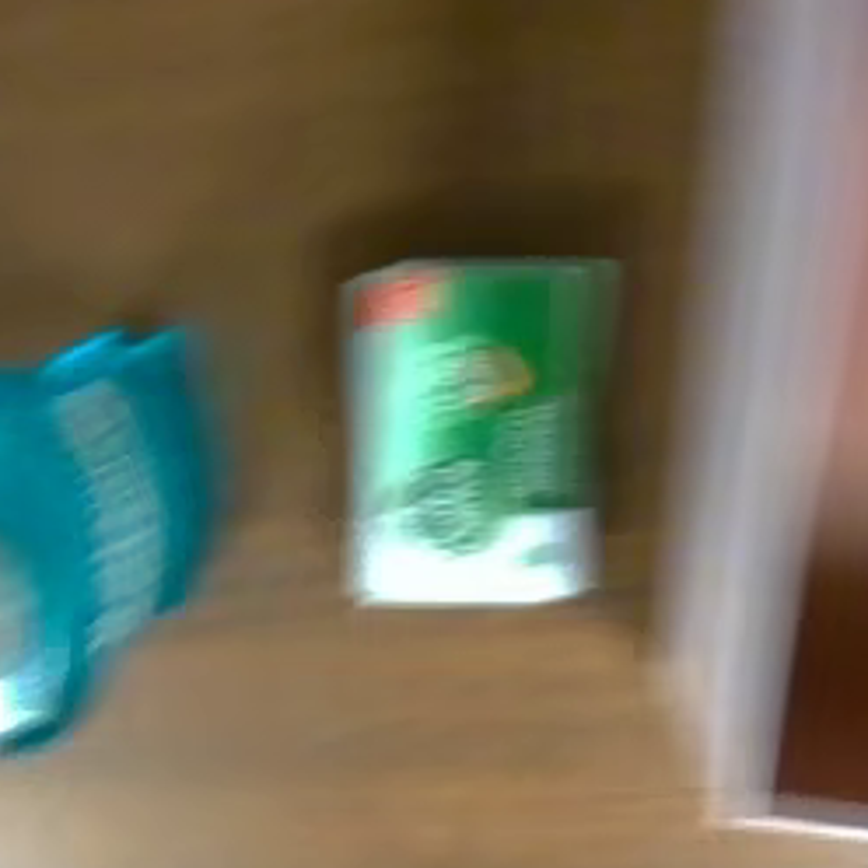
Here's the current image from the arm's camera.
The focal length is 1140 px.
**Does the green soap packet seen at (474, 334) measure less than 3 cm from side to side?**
no

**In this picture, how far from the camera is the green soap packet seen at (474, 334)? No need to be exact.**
29 cm

